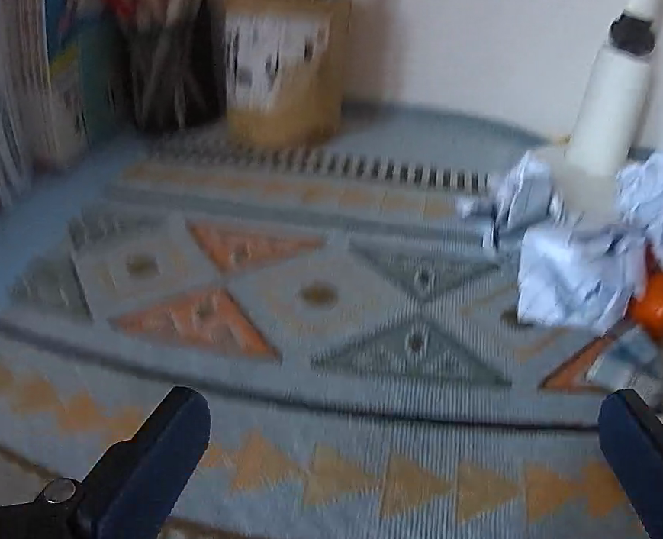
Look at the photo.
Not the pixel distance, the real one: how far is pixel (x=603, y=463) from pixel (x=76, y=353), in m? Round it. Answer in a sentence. Measured in 3D, the distance from pixel (x=603, y=463) to pixel (x=76, y=353) is 0.23 meters.
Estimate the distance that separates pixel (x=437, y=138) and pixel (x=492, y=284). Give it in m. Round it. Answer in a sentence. The direct distance between pixel (x=437, y=138) and pixel (x=492, y=284) works out to 0.19 meters.
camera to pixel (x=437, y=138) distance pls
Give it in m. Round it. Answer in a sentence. The distance between the camera and pixel (x=437, y=138) comes out to 0.39 meters.
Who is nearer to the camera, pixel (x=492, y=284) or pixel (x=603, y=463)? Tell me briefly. Depth-wise, of pixel (x=492, y=284) and pixel (x=603, y=463), the nearer is pixel (x=603, y=463).
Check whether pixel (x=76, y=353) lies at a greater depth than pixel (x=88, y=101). No
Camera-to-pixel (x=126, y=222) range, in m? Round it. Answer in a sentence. In this image, the depth of pixel (x=126, y=222) is roughly 0.28 meters.
